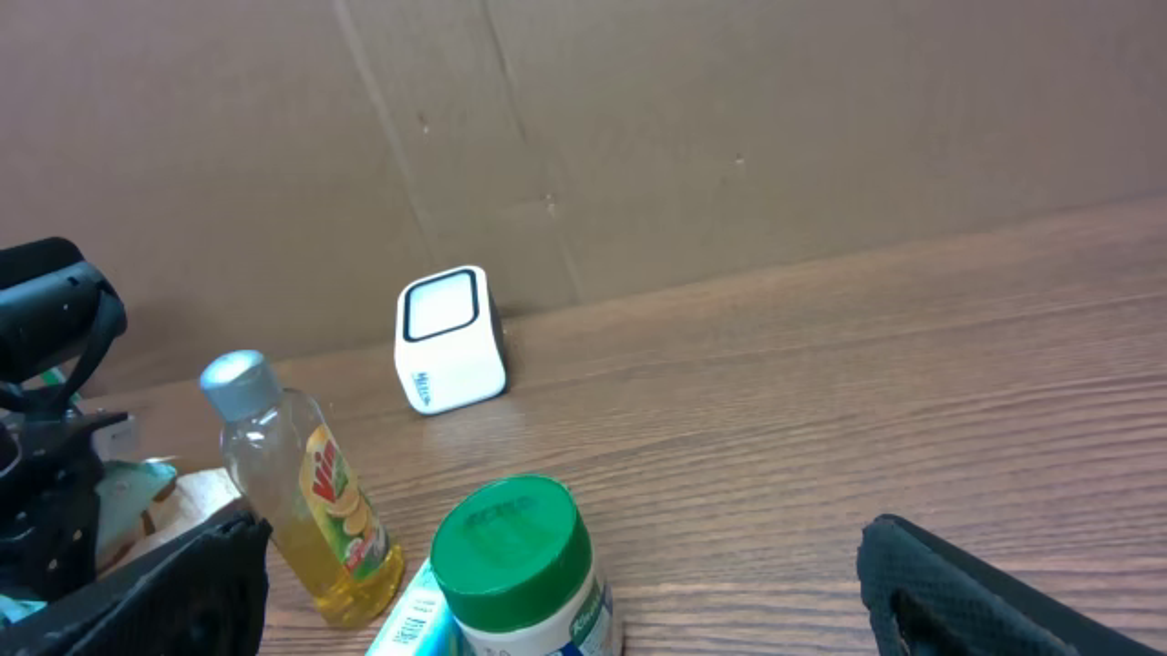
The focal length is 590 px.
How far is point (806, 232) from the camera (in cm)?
58.5
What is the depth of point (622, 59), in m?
0.54
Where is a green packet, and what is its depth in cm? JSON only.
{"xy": [420, 616], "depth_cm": 26.6}
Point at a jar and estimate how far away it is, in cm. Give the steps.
Position in the image: (513, 556)
Opposite edges: (451, 611), (593, 553)
Size in the image = sqrt((593 - 451)^2 + (611 - 553)^2) = 153 px
Actual size ≈ 6.1 cm
Depth = focal length * actual size / size in the image = 590 * 6.1 / 153 = 23.5 cm
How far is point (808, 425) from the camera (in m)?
0.38
